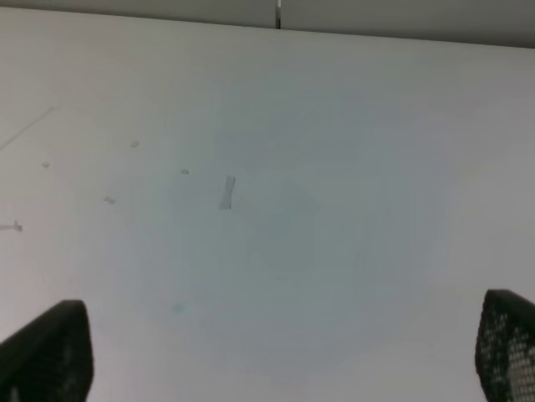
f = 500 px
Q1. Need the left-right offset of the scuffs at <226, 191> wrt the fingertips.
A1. From here, 0.041 m to the left.

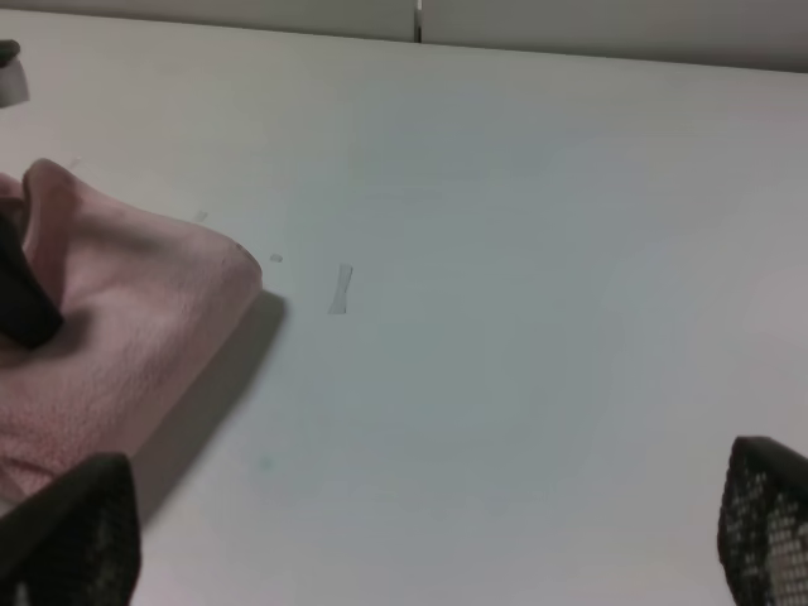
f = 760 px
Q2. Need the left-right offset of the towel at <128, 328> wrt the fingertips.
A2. From here, 0.145 m to the left.

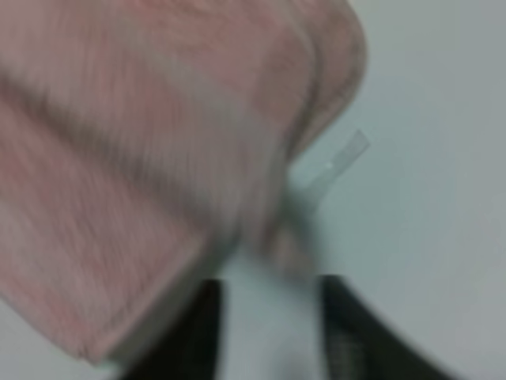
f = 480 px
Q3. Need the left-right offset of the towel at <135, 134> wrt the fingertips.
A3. From here, 0.047 m to the left.

